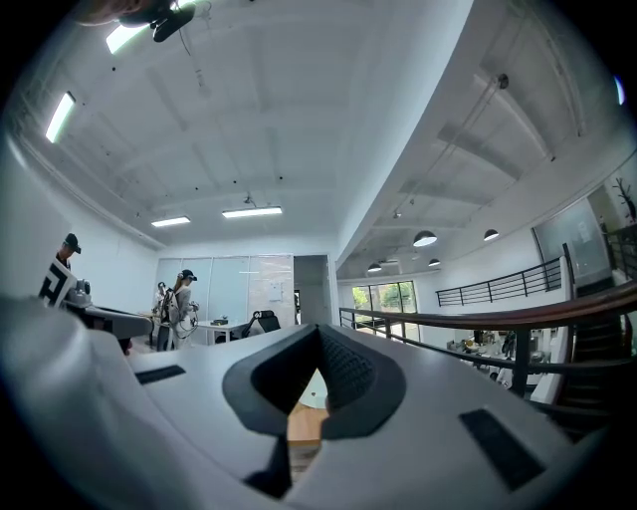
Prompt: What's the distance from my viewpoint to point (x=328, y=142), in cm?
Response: About 227.0 cm.

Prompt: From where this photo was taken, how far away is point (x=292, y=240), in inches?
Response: About 148.7 in.

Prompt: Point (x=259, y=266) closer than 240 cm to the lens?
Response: No.

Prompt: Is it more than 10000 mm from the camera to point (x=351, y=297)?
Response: No.

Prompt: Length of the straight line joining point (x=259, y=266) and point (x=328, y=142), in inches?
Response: About 119.5 in.

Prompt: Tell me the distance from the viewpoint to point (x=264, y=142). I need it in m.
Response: About 2.163 m.

